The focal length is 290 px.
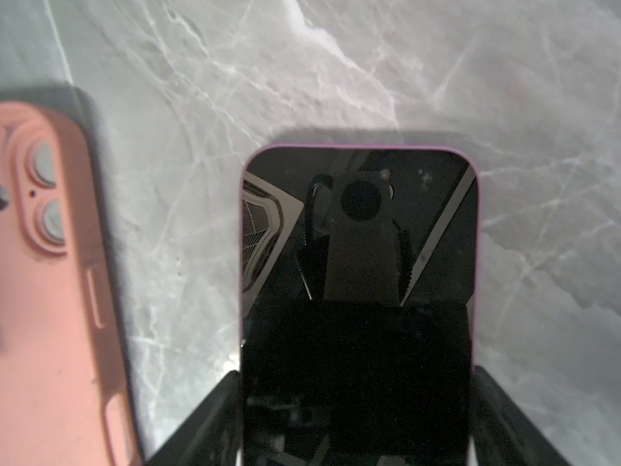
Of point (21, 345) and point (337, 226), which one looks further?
point (21, 345)

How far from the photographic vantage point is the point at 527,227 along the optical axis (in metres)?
0.09

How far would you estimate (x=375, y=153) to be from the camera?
0.09 meters

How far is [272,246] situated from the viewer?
9.3 cm

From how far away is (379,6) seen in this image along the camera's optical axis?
0.285ft

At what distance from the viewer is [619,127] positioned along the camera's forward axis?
7.9 centimetres

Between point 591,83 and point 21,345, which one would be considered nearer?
point 591,83

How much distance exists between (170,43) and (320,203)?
2.66 inches

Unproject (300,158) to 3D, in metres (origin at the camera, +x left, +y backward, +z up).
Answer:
(0.002, -0.091, 0.022)

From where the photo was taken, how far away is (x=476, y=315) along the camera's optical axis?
0.09 meters

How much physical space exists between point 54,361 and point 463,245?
0.451 ft

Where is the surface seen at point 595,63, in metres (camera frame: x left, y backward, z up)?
(-0.091, -0.079, 0.051)

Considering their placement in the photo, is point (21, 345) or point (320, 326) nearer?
point (320, 326)

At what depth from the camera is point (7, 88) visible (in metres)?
0.10

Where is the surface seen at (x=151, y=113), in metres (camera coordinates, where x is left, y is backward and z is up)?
(0.050, -0.100, 0.036)

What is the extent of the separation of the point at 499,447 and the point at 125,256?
0.12m

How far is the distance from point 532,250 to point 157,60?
13.4 centimetres

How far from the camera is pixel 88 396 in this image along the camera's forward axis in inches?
4.32

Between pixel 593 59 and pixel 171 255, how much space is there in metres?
0.15

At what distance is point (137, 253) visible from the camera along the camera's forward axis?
0.10 m

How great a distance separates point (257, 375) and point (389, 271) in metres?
0.05
